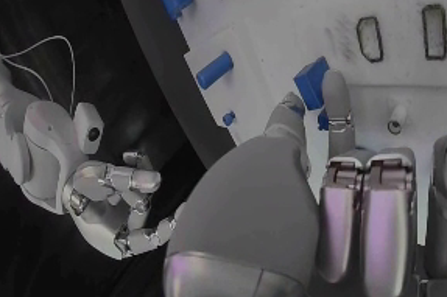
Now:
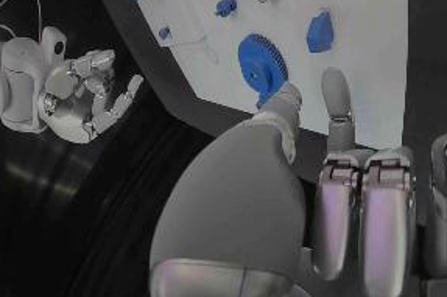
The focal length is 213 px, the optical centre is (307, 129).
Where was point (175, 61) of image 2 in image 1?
[231, 141]
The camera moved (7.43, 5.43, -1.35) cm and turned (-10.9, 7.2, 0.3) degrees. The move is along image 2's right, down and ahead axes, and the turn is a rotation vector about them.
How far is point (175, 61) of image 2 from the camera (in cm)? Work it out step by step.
Match in image 1: (231, 141)
Lens distortion: too large to triangulate
Depth ≈ 35.2 cm
